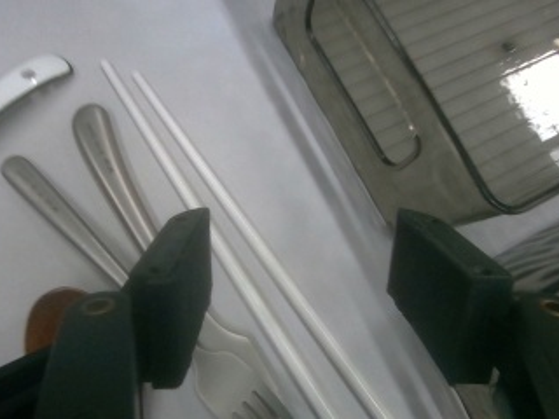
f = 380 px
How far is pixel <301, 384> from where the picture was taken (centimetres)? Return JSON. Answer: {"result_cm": 17.6}
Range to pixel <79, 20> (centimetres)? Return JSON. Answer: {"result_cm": 20.2}
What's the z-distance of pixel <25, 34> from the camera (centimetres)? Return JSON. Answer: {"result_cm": 19.5}
